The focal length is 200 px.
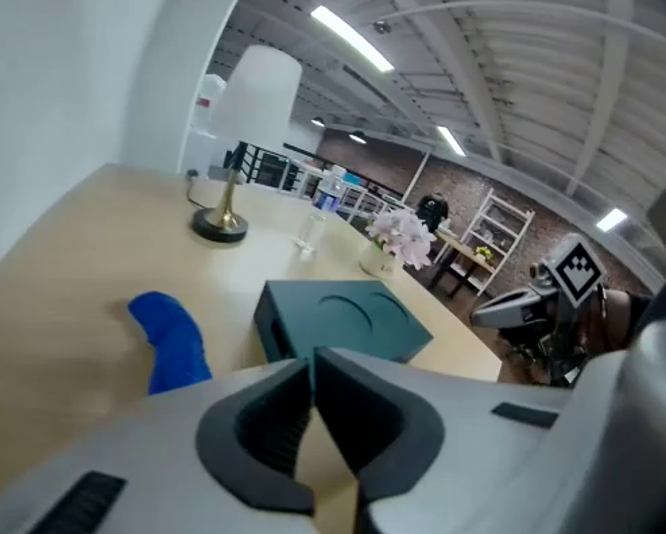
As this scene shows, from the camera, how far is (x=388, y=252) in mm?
511

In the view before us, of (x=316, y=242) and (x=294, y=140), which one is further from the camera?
(x=294, y=140)

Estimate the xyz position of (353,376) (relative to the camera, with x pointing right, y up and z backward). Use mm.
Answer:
(9, -46, -82)

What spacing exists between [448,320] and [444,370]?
233 millimetres

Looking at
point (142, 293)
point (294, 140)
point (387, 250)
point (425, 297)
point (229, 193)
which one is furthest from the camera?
point (294, 140)

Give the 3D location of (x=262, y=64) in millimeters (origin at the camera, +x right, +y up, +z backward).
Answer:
(-108, 333, -229)

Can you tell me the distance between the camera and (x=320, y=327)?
23.8cm

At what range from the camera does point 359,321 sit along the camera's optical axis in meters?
0.281

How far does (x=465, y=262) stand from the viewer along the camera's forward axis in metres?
4.152

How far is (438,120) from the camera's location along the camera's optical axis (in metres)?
3.735

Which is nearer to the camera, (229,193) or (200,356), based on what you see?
(200,356)

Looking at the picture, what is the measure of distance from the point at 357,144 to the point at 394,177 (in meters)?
1.694

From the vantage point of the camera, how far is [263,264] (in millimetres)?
405

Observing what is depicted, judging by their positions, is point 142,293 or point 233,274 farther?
point 233,274

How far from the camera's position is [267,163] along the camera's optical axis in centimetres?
388.3

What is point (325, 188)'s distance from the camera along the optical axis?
0.466 metres

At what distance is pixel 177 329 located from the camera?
16.5cm

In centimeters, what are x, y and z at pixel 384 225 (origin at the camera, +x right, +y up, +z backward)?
(13.7, 10.6, -52.4)

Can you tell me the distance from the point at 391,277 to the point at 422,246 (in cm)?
13.8

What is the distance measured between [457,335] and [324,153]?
651.1 centimetres

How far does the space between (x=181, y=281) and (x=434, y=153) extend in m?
6.300

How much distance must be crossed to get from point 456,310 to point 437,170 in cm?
390.4

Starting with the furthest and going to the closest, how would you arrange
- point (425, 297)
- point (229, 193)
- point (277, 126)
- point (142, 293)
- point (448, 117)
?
1. point (448, 117)
2. point (425, 297)
3. point (229, 193)
4. point (277, 126)
5. point (142, 293)
